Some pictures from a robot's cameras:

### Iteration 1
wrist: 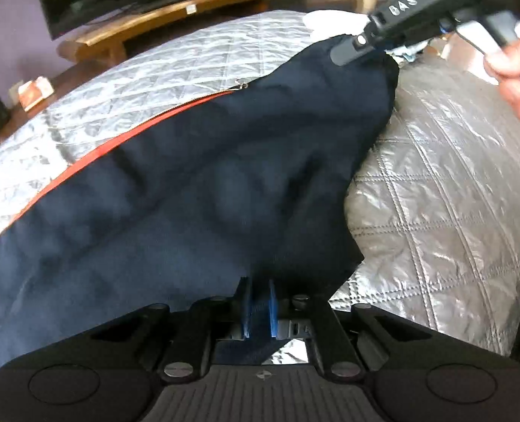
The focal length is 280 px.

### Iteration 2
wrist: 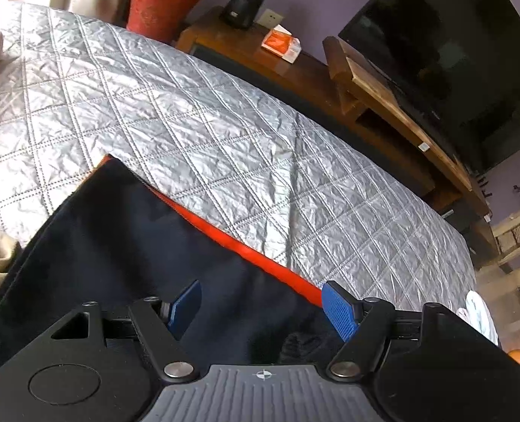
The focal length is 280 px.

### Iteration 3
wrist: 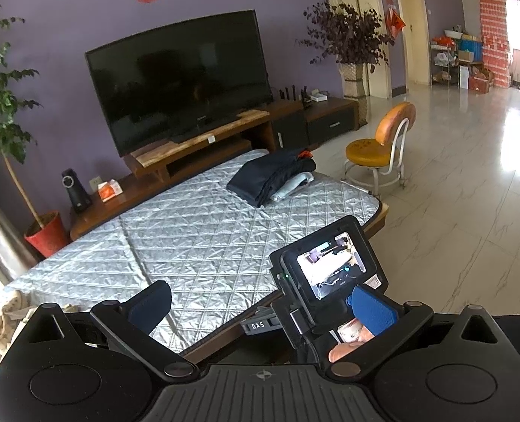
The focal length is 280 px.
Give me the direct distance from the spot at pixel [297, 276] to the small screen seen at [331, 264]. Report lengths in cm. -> 3.3
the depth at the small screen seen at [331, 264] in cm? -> 24.4
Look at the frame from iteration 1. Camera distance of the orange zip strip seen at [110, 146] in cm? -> 23.9
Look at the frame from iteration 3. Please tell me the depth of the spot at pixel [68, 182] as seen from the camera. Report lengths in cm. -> 131.8
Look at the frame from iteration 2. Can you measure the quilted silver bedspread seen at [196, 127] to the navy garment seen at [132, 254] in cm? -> 18.2
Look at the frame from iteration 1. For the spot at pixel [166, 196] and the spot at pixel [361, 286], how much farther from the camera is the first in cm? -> 3.9
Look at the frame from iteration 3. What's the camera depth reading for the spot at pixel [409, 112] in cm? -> 112.3
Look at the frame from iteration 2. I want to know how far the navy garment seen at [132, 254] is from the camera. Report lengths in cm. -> 19.9
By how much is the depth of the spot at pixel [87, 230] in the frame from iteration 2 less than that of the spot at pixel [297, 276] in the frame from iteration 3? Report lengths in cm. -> 5.6
